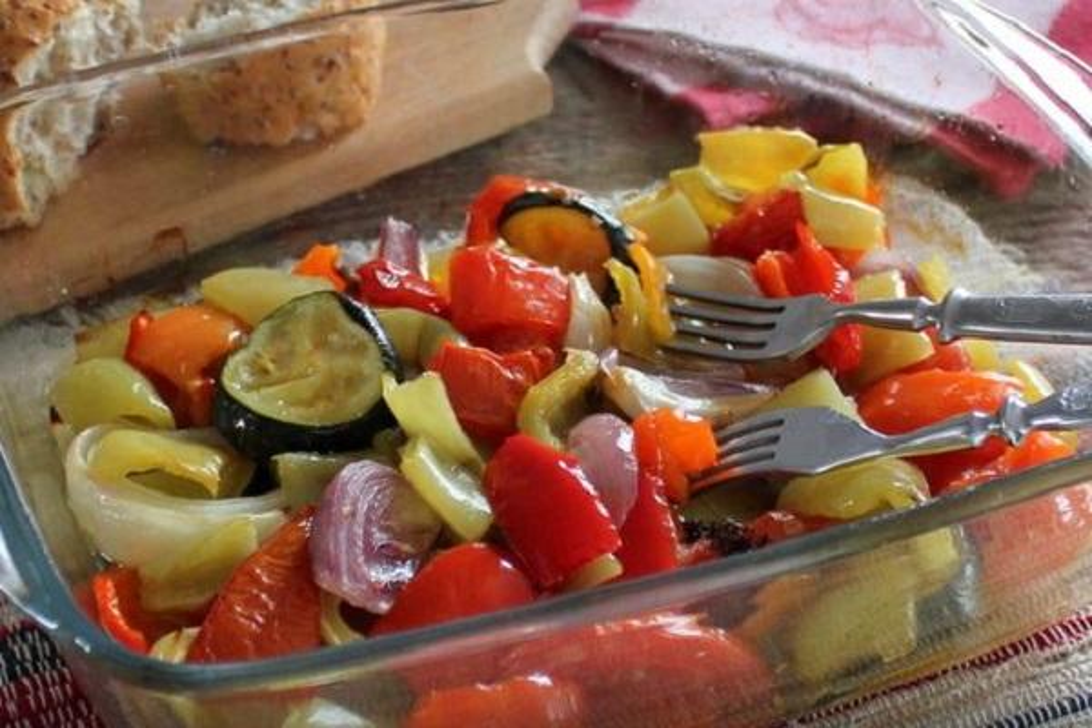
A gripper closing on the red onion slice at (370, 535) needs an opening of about 3 centimeters.
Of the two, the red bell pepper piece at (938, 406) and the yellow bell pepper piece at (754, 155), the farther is the yellow bell pepper piece.
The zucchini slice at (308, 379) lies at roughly 62 centimeters from the camera.
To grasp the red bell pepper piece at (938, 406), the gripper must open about 3 centimeters.
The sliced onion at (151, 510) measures 3 centimeters across.
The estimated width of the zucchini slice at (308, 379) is 5 centimeters.
